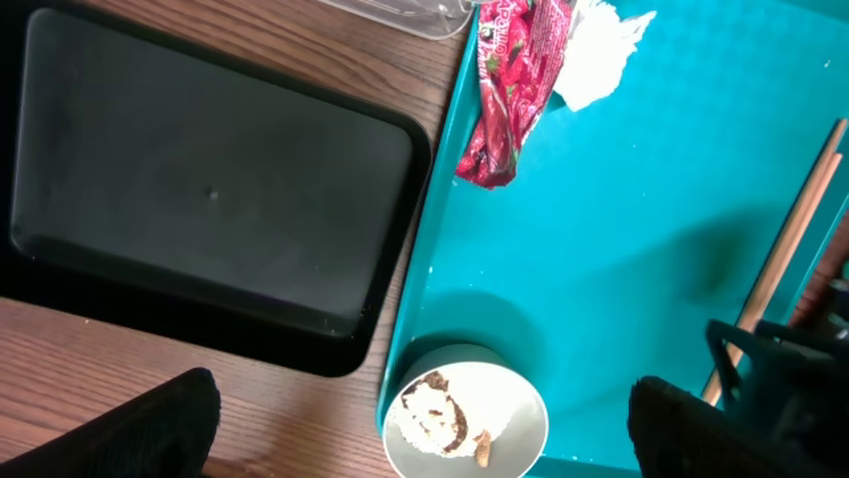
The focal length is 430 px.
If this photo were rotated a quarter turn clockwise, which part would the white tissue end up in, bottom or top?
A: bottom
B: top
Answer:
A: bottom
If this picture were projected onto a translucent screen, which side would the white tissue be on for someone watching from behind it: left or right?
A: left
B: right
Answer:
A: left
